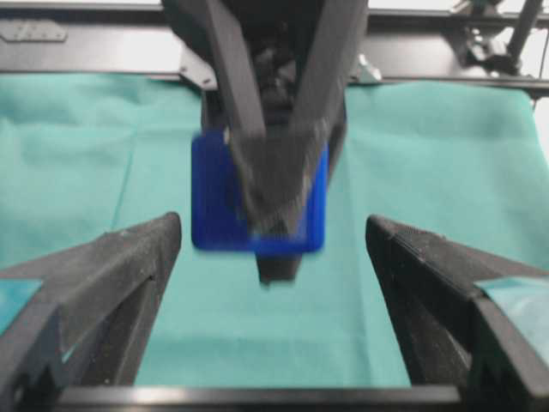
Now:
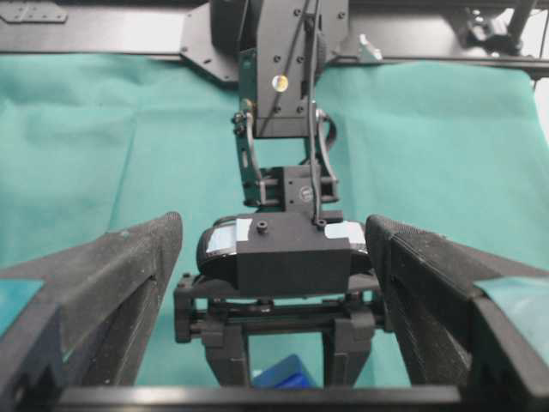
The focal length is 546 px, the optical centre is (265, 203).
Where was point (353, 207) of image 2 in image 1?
[353, 226]
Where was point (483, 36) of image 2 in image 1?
[482, 56]
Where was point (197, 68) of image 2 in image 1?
[197, 88]
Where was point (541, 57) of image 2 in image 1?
[541, 78]
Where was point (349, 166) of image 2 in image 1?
[349, 188]
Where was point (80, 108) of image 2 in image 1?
[79, 128]
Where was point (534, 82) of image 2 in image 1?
[534, 103]
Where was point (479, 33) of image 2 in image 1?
[479, 52]
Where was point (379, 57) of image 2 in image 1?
[379, 77]
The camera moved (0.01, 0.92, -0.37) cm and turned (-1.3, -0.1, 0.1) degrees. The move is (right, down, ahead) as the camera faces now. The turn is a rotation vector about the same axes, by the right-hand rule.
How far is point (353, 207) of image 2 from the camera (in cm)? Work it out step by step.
In image 1: (353, 226)
Lens distortion: small
Without the rotation = (353, 226) rotated by (1.3, 0.1, -0.1) degrees = (354, 213)
Shift in y = 213 − 207 = 6 px, too small to triangulate
Depth ≈ 53.8 cm
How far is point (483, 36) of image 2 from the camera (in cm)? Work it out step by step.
In image 1: (482, 56)
Lens distortion: small
Without the rotation = (482, 56) rotated by (1.3, 0.1, -0.1) degrees = (484, 42)
Shift in y = 42 − 36 = 6 px, too small to triangulate
Depth ≈ 73.3 cm
